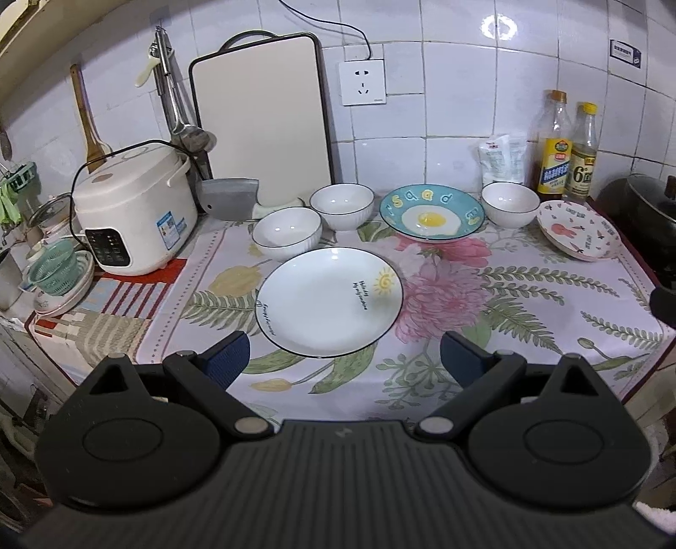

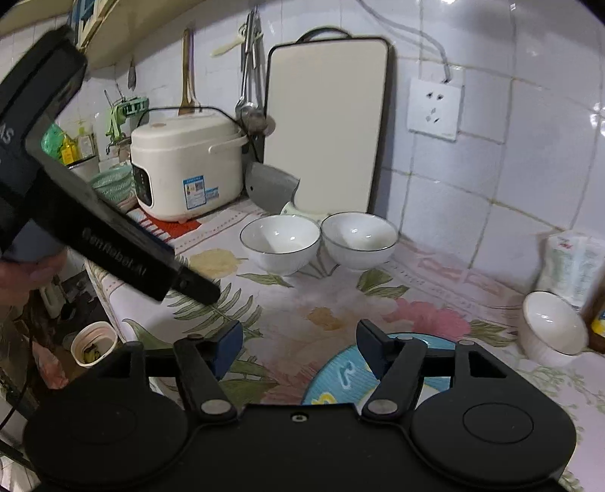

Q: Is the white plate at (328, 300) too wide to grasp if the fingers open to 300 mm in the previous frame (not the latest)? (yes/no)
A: no
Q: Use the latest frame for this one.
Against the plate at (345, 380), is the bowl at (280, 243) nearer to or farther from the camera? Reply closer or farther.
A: farther
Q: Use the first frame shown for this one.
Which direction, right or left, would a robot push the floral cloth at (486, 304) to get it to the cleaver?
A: left
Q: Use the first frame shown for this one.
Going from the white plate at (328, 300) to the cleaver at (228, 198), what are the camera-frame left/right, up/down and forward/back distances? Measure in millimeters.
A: left 228 mm, then up 195 mm, then forward 197 mm
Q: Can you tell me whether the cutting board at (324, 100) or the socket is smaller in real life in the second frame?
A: the socket
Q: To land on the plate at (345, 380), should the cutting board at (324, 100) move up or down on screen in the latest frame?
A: down
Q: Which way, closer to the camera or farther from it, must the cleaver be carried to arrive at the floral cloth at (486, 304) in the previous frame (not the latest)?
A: closer
